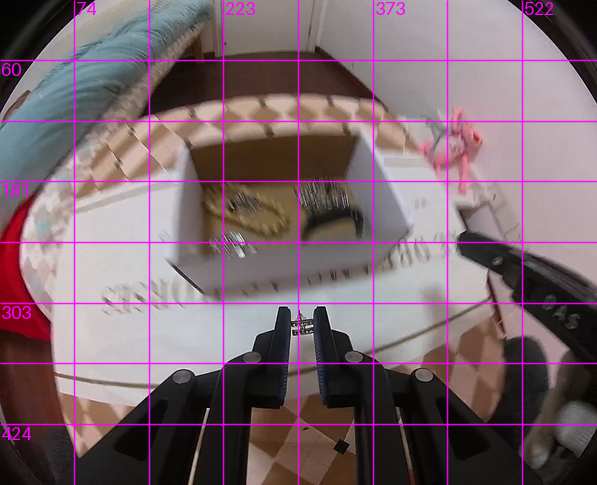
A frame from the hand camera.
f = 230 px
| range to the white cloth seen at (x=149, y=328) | 17.4 centimeters |
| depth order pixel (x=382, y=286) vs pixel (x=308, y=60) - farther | Pixel (x=308, y=60) |
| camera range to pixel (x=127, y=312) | 17.5 centimeters |
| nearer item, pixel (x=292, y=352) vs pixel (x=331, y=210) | Pixel (x=292, y=352) |
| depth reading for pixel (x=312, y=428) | 15.6 centimeters |
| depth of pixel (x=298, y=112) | 32.2 centimeters |
